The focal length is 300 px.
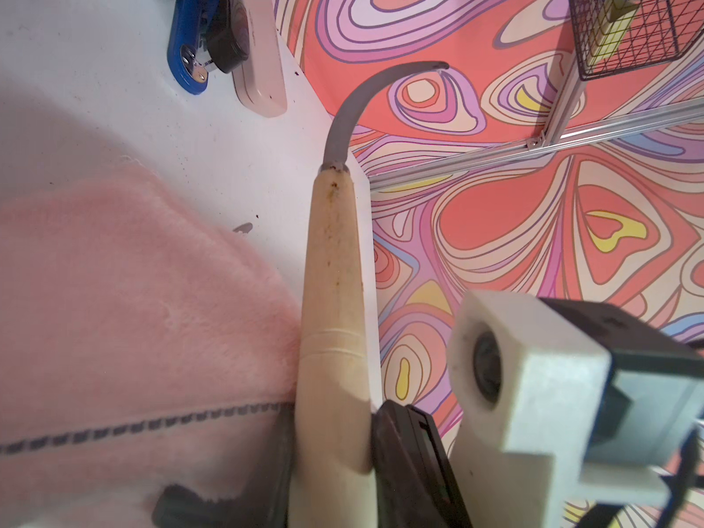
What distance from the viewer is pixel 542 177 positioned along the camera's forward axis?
0.761 metres

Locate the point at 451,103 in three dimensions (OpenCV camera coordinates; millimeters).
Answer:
(208, -319, 642)

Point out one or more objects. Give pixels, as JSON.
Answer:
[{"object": "fuzzy pale-pink rag", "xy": [86, 320]}]

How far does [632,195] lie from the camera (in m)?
0.695

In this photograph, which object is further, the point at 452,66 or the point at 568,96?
the point at 568,96

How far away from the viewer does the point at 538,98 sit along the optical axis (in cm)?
65.3

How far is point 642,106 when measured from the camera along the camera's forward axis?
68.7 centimetres

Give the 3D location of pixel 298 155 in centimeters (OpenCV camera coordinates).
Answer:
(-8.1, -15.3, 43.7)

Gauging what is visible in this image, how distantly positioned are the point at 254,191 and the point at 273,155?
72mm

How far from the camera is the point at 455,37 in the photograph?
1.648ft

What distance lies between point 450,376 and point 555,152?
86.0 cm

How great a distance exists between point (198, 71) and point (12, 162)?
0.526 feet

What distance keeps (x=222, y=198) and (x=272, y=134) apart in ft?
0.466

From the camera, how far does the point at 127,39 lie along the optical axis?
19.4 centimetres

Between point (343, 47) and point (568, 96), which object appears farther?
point (568, 96)

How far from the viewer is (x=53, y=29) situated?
151 millimetres

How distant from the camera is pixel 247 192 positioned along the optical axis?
1.009 feet

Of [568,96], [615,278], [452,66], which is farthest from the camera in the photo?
[615,278]
